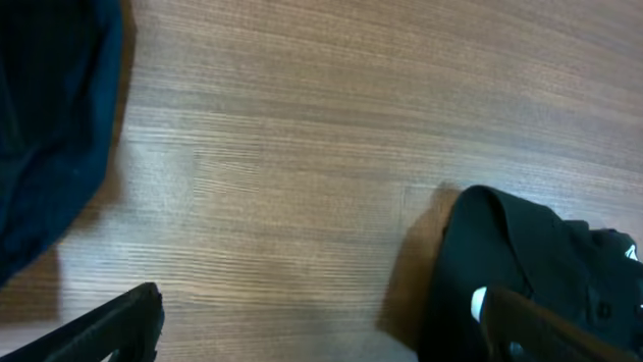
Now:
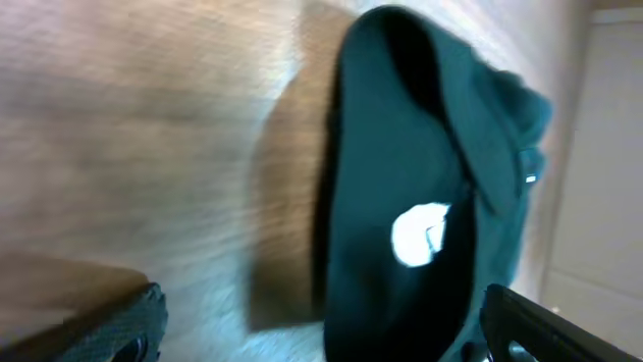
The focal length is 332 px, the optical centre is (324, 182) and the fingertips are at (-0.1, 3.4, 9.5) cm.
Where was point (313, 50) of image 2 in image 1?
[440, 205]
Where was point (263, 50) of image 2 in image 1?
[409, 205]
